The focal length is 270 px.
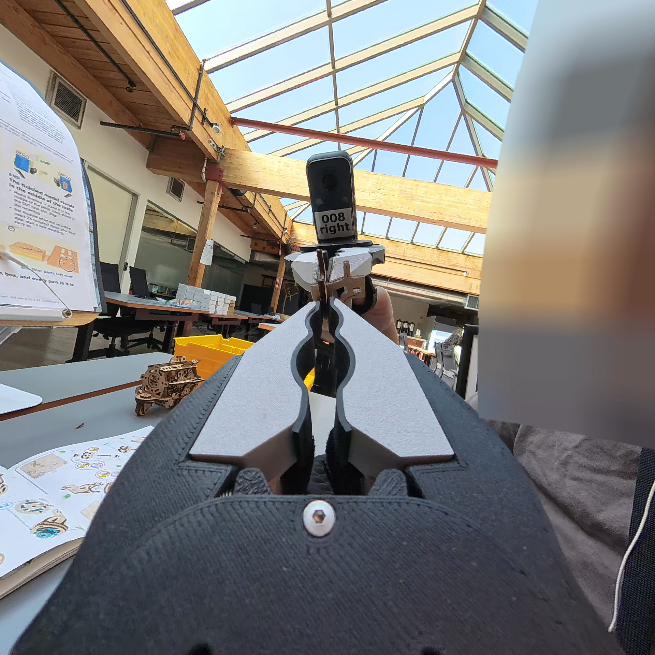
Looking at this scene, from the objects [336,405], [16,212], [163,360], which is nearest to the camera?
[336,405]

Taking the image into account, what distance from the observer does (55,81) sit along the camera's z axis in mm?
3306

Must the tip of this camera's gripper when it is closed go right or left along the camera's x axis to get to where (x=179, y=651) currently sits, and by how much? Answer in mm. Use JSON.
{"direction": "left", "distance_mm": 19}

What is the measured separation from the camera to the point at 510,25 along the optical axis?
4.046 m

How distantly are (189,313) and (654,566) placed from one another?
3278 millimetres

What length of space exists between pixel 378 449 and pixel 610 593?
29.1cm

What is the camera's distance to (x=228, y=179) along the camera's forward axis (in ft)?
15.336

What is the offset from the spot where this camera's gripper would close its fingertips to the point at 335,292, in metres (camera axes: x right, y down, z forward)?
(0.005, -0.006, 0.007)

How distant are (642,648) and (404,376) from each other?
0.275 m

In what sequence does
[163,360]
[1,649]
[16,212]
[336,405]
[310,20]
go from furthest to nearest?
[310,20], [163,360], [16,212], [1,649], [336,405]

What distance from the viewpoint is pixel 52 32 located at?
3083 mm

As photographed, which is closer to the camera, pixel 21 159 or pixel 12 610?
pixel 12 610

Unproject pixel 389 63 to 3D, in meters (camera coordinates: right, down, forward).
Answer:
(1.065, -4.520, 4.701)

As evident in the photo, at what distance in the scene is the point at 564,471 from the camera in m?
0.265

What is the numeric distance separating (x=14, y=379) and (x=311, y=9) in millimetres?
5454

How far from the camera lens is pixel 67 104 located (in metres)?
3.469

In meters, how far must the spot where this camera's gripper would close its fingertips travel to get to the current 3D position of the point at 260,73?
5.951

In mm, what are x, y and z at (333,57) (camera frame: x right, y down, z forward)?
(90, -4332, 4415)

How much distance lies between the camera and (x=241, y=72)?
4279 mm

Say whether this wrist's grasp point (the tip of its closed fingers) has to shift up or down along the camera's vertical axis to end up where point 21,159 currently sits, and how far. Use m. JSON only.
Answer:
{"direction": "up", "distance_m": 0.210}

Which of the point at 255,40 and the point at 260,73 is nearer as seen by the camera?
the point at 255,40

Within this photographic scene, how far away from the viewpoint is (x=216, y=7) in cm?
341.7

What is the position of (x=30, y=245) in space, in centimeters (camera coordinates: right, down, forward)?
(-39.7, -10.9, 36.7)

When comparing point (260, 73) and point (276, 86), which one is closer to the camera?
point (260, 73)

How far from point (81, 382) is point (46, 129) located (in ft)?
1.338

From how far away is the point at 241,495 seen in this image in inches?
2.24

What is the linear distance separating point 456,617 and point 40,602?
0.899ft
